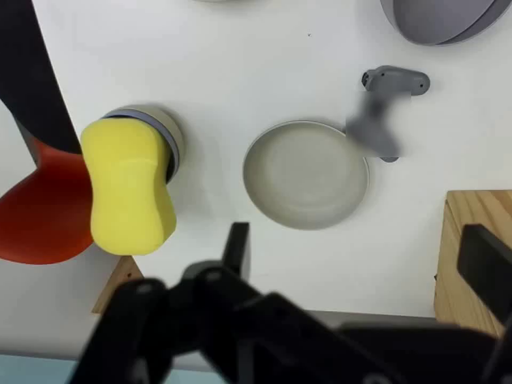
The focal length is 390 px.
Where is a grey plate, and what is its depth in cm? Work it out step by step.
Pixel: (306, 169)
Edge pixels: (263, 133), (346, 217)
Size in the image = √((346 - 263)² + (217 - 133)²) = 118 px
Physical size ≈ 22.2 cm
Distance = focal length × physical size / size in the image = 390 × 22.2 / 118 = 73.4 cm
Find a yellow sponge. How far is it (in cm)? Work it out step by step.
Pixel: (126, 151)
Edge pixels: (122, 118), (137, 253)
Size in the image = √((137 - 122)² + (253 - 118)²) = 136 px
Physical size ≈ 22.2 cm
Distance = focal length × physical size / size in the image = 390 × 22.2 / 136 = 63.7 cm
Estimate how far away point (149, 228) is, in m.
0.641
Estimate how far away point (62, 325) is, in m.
1.096
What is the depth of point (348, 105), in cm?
65.9
